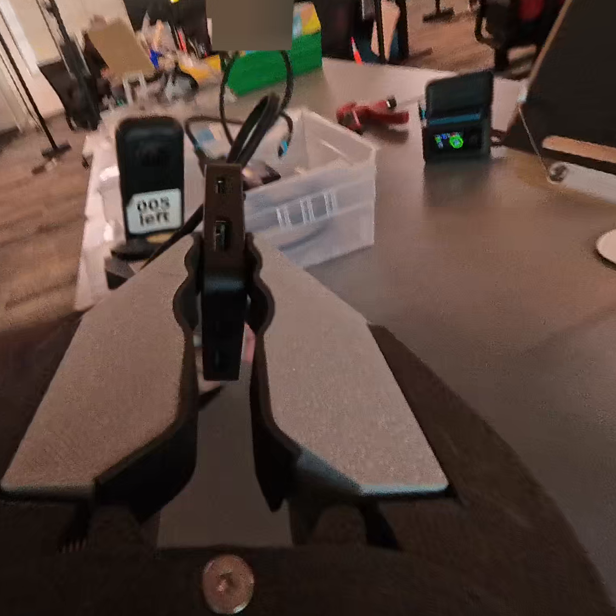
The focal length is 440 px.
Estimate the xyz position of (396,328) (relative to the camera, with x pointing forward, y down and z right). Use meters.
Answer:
(0.369, 0.015, 0.065)

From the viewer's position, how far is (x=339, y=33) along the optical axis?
2.229m

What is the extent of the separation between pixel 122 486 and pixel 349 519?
3.2 cm

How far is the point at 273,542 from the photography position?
0.250 meters

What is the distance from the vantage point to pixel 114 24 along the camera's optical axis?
1.516 metres

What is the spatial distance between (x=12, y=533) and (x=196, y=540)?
0.228 metres

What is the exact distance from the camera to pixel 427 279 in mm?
412

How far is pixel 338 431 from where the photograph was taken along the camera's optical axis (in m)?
0.076

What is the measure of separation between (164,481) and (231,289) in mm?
61

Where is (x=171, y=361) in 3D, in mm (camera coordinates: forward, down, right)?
(82, 10, -27)

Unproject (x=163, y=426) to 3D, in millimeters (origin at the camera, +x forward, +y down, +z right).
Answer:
(70, 19, -24)

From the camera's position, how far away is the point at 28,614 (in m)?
0.044

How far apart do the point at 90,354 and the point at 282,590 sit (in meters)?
0.054

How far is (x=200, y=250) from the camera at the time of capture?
0.403 ft

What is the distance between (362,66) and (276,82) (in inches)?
10.10

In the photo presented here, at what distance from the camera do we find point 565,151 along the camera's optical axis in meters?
0.326

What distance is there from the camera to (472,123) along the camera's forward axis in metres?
0.555
